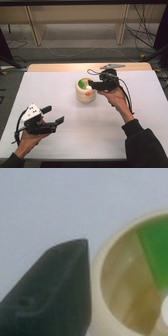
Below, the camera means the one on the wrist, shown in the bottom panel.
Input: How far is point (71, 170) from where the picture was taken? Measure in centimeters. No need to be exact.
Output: 42 centimeters.
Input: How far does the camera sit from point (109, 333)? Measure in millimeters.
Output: It's roughly 177 millimeters from the lens.
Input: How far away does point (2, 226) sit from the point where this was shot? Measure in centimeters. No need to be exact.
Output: Point (2, 226) sits about 39 centimeters away.
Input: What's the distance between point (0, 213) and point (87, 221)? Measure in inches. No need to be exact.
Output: approx 4 inches
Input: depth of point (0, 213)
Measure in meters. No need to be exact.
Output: Around 0.41 meters.
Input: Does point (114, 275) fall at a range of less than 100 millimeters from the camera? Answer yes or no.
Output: no
